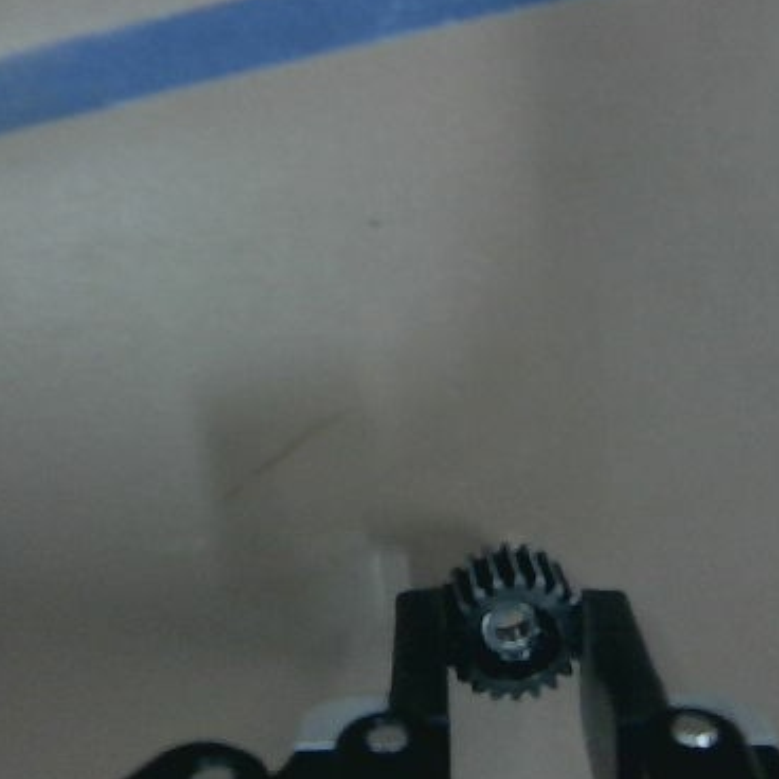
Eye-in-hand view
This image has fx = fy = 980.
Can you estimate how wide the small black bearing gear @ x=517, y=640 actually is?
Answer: 1.9 centimeters
